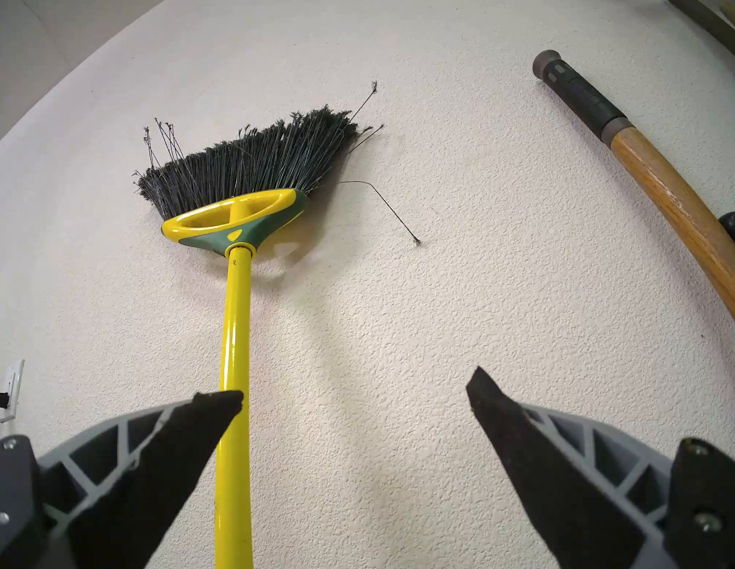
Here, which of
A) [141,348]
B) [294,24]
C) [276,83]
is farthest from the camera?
[294,24]

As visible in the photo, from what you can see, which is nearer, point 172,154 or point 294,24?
point 172,154

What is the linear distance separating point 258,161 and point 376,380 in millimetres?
345

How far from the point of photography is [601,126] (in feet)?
1.131

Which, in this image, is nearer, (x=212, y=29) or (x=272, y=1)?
(x=272, y=1)

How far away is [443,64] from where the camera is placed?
53.5 centimetres

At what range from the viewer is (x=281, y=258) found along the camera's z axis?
456 millimetres

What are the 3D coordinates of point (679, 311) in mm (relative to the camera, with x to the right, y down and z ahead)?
(275, 21, 283)

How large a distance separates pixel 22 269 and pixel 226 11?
3.201 ft

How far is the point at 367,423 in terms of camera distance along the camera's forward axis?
12.85 inches

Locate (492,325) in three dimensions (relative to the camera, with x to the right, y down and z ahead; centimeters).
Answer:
(11.7, 3.7, 33.3)

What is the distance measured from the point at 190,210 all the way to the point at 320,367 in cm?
30.9

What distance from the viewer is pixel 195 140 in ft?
2.225

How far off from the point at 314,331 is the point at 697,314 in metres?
0.367

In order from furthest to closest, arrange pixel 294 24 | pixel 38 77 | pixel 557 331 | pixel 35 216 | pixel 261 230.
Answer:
pixel 38 77, pixel 35 216, pixel 294 24, pixel 261 230, pixel 557 331

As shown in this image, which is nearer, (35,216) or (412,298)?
(412,298)

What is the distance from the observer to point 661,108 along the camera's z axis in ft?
1.241

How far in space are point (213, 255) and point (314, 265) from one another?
172 millimetres

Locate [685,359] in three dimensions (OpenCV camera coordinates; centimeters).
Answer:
(26.8, 6.0, 26.4)

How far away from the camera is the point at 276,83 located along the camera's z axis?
0.673 metres

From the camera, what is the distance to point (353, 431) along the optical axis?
1.071 ft

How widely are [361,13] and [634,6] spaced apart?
0.518 metres

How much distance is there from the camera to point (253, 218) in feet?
1.347
